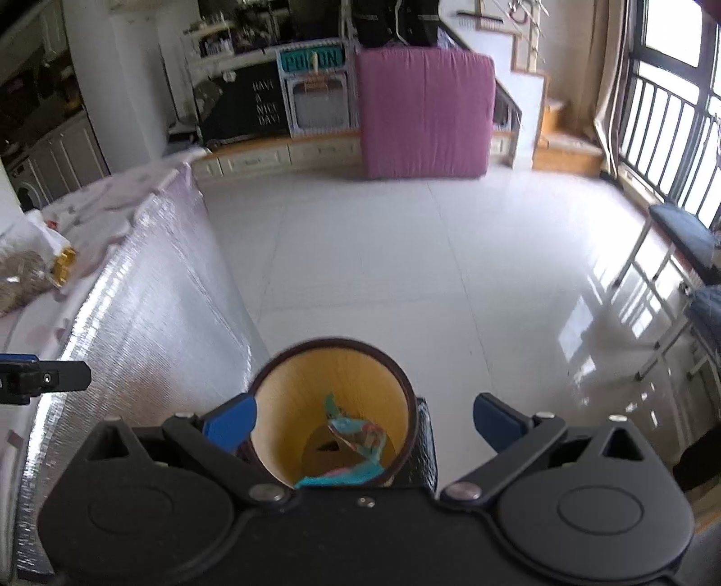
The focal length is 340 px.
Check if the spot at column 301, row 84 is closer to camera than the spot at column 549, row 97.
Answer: yes
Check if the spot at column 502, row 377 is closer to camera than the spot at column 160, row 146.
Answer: yes
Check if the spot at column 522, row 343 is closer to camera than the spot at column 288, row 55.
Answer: yes
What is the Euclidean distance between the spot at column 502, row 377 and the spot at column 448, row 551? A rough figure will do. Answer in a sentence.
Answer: A string stretched from the spot at column 502, row 377 to the spot at column 448, row 551 would measure 1.1 meters.
